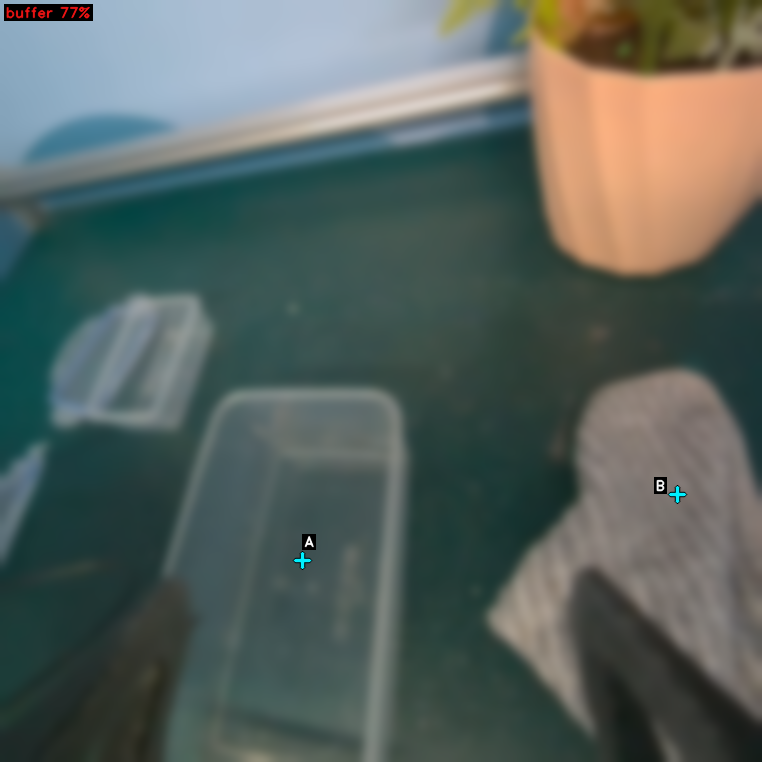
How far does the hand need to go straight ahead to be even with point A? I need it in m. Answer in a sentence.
In the pointing direction, the distance still to close between the jaws and point A is 0.177 m.

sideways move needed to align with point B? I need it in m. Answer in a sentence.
The left/right displacement of point B relative to the tool tip is 0.192 m right.

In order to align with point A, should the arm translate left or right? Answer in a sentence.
Point A is positioned to the gripper's left.

